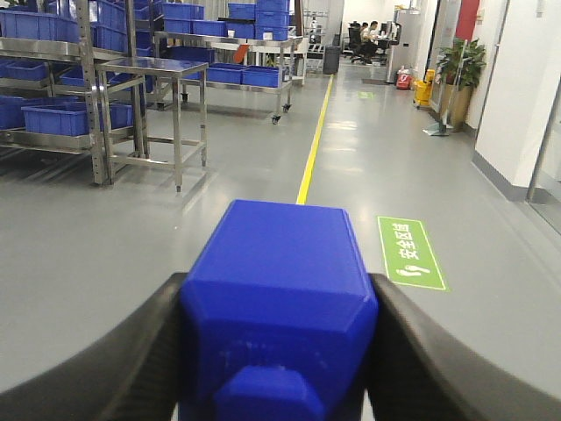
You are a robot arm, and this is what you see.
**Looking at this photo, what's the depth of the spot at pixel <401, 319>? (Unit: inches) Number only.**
3.6

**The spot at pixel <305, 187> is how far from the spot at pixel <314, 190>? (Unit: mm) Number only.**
84

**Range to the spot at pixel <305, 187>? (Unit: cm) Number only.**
311.1

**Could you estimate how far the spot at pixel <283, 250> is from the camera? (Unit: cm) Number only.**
11.9

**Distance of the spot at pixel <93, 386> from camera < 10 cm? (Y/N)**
Y.

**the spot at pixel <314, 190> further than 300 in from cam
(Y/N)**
N.

